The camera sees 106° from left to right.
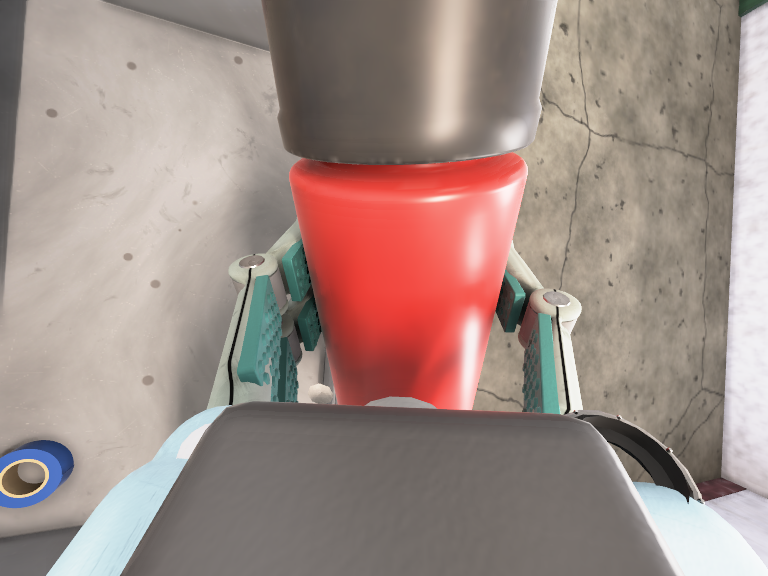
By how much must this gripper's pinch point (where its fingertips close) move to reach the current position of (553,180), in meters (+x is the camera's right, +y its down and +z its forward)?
(0.893, -0.563, 1.415)

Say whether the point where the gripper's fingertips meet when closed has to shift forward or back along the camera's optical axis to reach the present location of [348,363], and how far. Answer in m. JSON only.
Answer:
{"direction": "back", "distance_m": 0.023}

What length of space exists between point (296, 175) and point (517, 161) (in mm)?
64

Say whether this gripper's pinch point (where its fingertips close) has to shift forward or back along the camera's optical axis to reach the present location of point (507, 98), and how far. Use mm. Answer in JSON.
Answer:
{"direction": "back", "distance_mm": 71}

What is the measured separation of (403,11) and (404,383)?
0.322 feet

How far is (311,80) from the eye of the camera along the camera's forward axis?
60mm

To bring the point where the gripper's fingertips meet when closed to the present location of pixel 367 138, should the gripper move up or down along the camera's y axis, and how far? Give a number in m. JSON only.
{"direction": "up", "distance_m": 0.022}

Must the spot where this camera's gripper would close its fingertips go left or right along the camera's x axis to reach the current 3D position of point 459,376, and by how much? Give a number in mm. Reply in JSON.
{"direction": "right", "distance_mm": 19}

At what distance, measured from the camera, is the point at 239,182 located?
392mm

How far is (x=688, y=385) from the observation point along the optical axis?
1.932 m

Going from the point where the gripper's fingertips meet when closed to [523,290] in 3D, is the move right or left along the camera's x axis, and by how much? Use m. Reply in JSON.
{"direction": "right", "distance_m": 0.038}

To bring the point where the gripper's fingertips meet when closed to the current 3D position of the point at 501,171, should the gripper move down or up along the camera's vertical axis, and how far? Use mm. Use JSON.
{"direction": "up", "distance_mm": 21}

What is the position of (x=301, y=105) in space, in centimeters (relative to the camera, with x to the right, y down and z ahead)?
(-1.9, -4.1, 6.5)

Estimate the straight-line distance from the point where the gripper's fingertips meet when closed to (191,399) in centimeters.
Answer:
38.6

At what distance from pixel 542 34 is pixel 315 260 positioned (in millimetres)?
76

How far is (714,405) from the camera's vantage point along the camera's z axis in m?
2.027

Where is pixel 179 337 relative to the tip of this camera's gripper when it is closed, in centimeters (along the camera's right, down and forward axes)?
(-27.0, 7.3, 23.8)

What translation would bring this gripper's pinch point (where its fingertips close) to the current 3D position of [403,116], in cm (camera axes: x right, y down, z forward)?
(-0.6, -2.5, -7.5)

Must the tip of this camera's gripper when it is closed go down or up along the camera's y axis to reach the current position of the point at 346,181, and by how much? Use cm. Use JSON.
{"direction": "up", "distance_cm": 1.7}

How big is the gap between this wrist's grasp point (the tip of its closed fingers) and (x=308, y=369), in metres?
0.338
